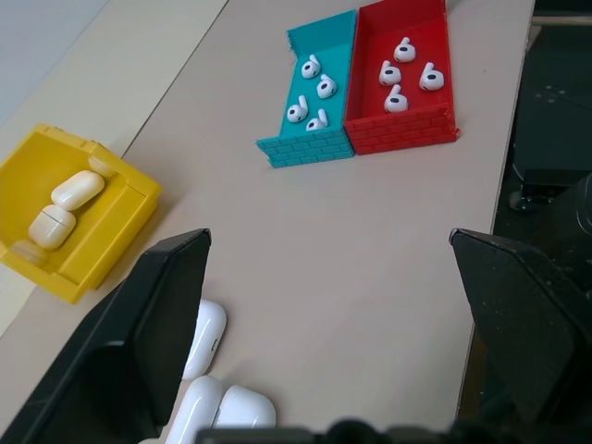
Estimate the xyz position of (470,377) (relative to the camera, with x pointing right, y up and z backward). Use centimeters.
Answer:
(8.7, -7.7, -17.9)

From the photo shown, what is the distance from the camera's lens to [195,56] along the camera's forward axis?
1.522 feet

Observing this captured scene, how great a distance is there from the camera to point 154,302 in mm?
65

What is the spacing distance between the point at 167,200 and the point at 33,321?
164mm

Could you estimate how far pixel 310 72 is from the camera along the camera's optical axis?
0.335 meters

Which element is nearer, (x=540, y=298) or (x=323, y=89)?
(x=540, y=298)

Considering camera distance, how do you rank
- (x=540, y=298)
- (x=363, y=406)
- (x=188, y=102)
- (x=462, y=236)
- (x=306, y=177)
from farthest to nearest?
(x=188, y=102), (x=306, y=177), (x=363, y=406), (x=462, y=236), (x=540, y=298)

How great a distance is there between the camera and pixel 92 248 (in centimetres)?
29.4

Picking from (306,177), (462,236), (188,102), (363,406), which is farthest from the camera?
(188,102)

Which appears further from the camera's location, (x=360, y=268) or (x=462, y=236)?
(x=360, y=268)

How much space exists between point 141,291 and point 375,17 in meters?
0.339

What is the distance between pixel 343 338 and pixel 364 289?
0.031 m

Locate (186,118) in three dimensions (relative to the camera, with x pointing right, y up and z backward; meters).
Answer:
(-0.120, 0.113, -0.397)

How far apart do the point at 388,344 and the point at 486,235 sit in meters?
0.127

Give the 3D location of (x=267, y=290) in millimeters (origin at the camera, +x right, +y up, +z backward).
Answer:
(-19, -47, -249)

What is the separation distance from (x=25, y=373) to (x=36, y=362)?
1.2 centimetres

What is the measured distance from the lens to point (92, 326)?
2.41 inches

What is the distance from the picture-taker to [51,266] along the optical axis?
0.332 metres

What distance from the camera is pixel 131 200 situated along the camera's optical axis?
0.306 metres

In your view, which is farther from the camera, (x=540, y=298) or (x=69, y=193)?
(x=69, y=193)

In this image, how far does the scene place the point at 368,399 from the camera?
0.189 metres

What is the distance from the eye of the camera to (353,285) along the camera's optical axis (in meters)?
0.225

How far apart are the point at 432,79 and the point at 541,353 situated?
252mm
